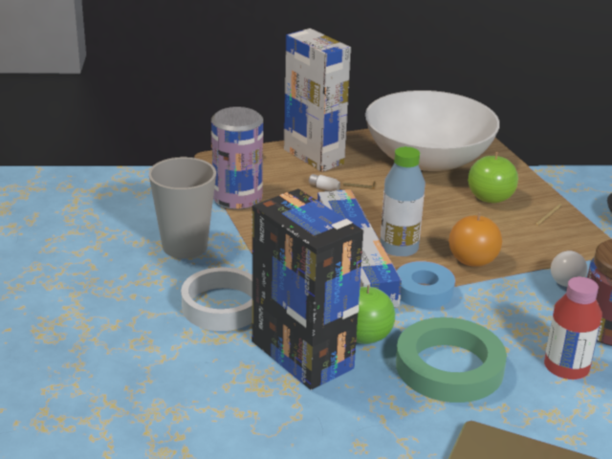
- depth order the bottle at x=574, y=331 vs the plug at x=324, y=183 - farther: the plug
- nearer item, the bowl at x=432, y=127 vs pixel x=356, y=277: pixel x=356, y=277
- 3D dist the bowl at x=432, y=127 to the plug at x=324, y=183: 0.24 m
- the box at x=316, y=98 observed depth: 1.45 m
